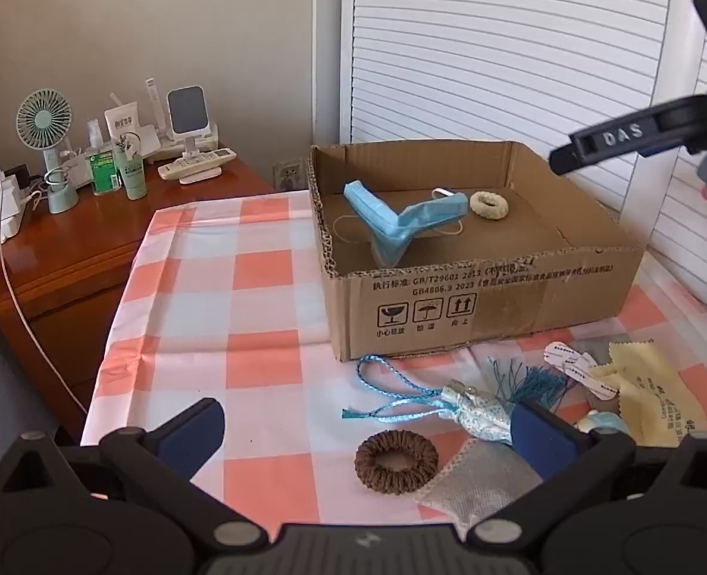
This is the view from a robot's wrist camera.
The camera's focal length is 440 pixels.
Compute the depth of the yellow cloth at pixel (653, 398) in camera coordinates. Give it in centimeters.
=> 25.3 centimeters
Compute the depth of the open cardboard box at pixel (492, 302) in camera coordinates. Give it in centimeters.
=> 30.2 centimeters
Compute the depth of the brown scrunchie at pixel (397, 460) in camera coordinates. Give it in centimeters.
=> 24.8 centimeters
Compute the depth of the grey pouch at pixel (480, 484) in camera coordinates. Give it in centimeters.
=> 22.0 centimeters
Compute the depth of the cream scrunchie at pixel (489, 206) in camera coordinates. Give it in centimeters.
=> 45.2 centimeters
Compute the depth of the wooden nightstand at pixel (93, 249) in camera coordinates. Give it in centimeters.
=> 54.3 centimeters
